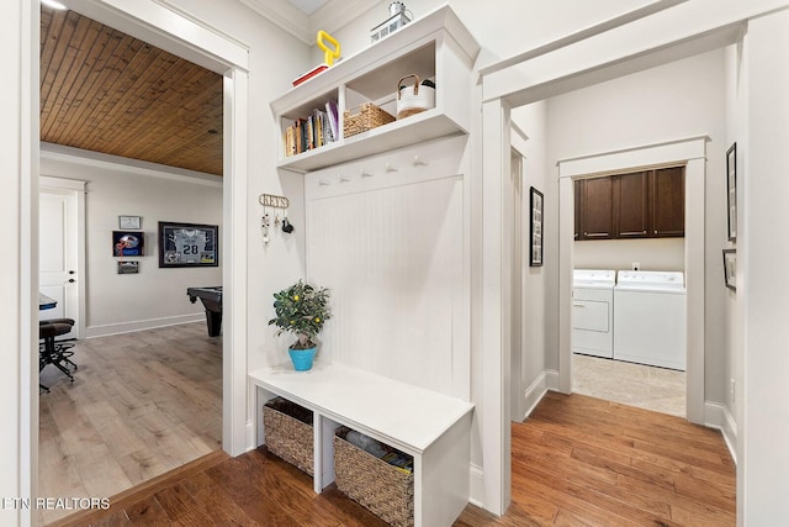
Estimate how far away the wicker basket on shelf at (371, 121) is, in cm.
176.9
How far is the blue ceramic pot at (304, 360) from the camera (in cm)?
217.6
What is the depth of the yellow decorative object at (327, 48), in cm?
208.6
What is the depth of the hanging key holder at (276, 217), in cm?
228.1
